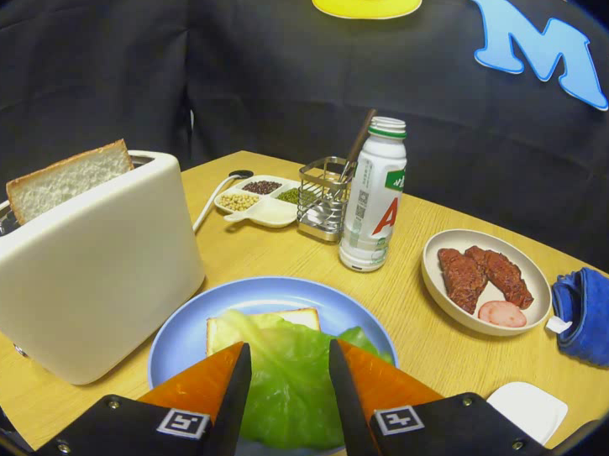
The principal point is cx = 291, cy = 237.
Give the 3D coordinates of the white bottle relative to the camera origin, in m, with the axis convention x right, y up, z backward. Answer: [0.087, 0.048, -0.282]
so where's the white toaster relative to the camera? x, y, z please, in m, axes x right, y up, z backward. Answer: [-0.146, -0.043, -0.171]
